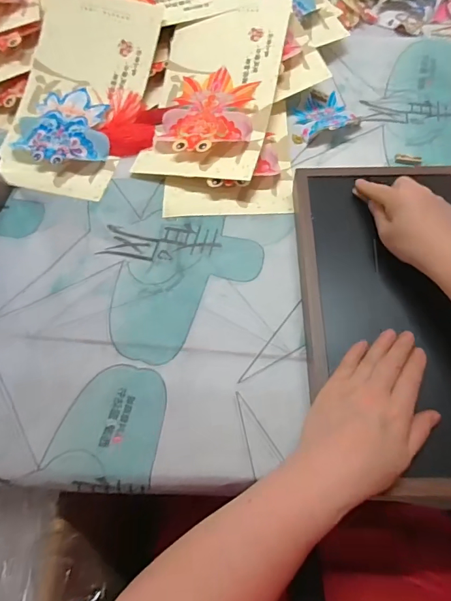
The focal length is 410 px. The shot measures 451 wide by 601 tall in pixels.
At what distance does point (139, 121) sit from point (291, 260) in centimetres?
31.3

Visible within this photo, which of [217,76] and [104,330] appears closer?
[104,330]

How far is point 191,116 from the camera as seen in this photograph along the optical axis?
54.7 centimetres

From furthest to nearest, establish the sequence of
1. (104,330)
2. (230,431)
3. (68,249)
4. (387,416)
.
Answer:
(68,249)
(104,330)
(230,431)
(387,416)

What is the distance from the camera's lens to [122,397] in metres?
0.437

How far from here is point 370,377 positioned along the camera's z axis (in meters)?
0.362

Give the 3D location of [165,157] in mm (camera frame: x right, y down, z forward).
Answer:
(-82, -197, 547)

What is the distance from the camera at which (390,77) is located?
615 mm

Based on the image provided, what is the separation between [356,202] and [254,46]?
0.978ft

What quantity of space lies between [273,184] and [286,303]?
17.5cm

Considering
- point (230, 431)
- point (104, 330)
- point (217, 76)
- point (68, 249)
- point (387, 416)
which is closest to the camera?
point (387, 416)

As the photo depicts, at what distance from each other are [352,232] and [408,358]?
15.6 centimetres

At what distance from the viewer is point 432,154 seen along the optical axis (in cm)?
54.4

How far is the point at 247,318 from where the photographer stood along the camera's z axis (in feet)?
1.517

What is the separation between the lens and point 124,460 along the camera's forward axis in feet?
1.365

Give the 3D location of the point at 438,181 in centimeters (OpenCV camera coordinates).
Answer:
(25.8, -14.5, 47.4)

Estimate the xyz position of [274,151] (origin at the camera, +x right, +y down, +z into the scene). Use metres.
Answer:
(0.069, -0.210, 0.554)

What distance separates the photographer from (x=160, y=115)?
1.916 feet

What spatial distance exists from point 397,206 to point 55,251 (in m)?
0.401

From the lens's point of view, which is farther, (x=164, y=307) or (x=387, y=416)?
(x=164, y=307)

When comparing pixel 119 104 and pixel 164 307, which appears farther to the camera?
pixel 119 104

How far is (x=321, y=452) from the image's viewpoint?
1.078 ft

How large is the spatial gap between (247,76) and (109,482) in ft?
1.763
